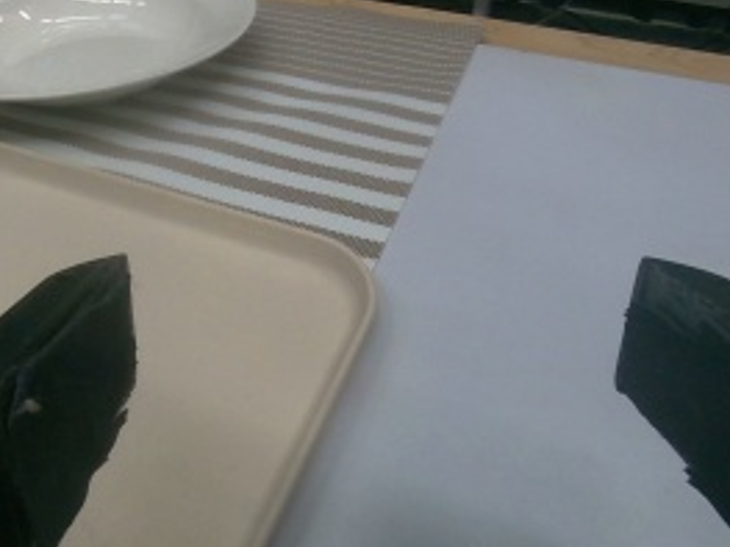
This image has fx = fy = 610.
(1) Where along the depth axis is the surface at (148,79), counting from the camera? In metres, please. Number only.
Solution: 0.283
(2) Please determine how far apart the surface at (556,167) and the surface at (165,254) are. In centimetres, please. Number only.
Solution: 19.3
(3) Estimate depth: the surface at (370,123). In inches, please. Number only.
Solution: 12.9
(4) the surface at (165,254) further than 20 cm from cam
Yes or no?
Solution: Yes
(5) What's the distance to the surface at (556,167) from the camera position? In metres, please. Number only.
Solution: 0.307
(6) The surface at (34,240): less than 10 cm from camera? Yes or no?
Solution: No
